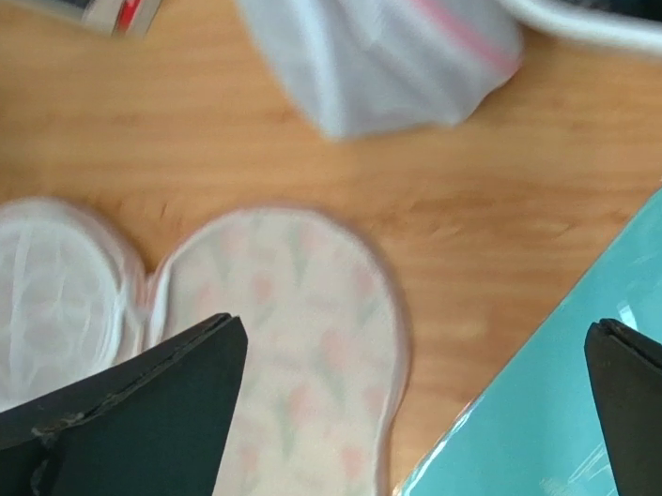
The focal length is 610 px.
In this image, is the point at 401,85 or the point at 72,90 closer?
the point at 401,85

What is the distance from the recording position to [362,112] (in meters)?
0.351

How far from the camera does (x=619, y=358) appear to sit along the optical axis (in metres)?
0.117

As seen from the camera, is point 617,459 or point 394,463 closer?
point 617,459

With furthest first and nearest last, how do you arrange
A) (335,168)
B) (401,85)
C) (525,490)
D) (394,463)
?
(335,168), (394,463), (525,490), (401,85)

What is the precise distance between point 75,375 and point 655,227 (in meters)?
0.419

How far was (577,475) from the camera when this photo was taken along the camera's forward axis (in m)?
0.350

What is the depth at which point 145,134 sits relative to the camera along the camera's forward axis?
488 millimetres

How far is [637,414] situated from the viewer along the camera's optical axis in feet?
0.351

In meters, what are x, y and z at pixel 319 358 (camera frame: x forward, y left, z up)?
(0.421, 0.006, -0.076)

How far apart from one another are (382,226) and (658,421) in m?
0.317

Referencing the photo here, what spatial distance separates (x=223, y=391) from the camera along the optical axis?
14.2cm

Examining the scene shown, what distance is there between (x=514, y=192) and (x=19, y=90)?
416 mm

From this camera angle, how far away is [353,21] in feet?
1.007

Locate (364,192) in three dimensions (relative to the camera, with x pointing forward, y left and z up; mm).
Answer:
(417, -24, 38)

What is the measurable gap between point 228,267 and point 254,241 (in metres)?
0.028

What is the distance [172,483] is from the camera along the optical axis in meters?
0.113

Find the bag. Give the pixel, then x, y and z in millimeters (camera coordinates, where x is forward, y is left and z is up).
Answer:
(295, 344), at (428, 23, -67)
